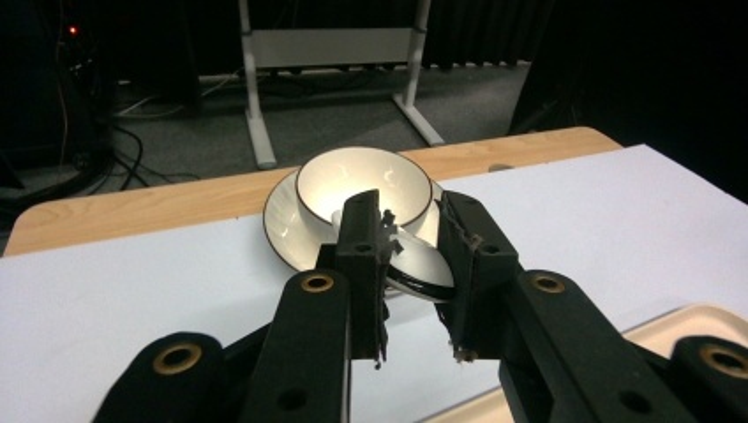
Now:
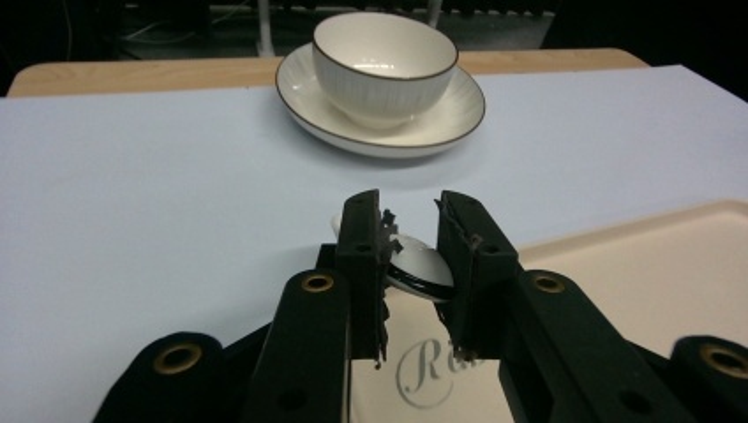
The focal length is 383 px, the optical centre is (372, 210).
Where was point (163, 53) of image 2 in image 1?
[155, 127]
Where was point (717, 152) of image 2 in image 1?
[685, 243]
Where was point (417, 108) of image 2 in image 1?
hidden
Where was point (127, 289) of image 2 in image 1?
out of view
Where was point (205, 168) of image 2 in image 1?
[199, 319]
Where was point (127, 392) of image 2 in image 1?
on the gripper
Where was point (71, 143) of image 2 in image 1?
[69, 303]
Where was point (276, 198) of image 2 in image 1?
hidden
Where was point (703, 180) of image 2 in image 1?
[675, 278]
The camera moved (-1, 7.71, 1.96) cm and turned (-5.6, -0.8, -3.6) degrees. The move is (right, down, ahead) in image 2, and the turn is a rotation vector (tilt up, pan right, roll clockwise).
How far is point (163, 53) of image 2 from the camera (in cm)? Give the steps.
Same point in image 1: (155, 127)
Lens distortion: small
Corrected for the turn = (155, 127) rotated by (5.6, 0.8, 3.6) degrees = (163, 74)
Shift in y = 74 - 53 = 21 px
Pixels from centre = 74 - 210 = -136 px
Depth = (focal length * move down - pixels from centre * move ahead) / shift = (383 * 7.71 - (-136) * 1.96) / 21 = (2952.93 - (-266.56)) / 21 = 3219.49 / 21 = 153.3 cm
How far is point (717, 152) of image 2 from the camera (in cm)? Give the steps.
Same point in image 1: (685, 243)
Lens distortion: small
Corrected for the turn = (685, 243) rotated by (5.6, 0.8, 3.6) degrees = (691, 226)
Shift in y = 226 - 152 = 74 px
Pixels from centre = 226 - 210 = 16 px
Depth = (focal length * move down - pixels from centre * move ahead) / shift = (383 * 7.71 - 16 * 1.96) / 74 = (2952.93 - 31.36) / 74 = 2921.57 / 74 = 39.5 cm
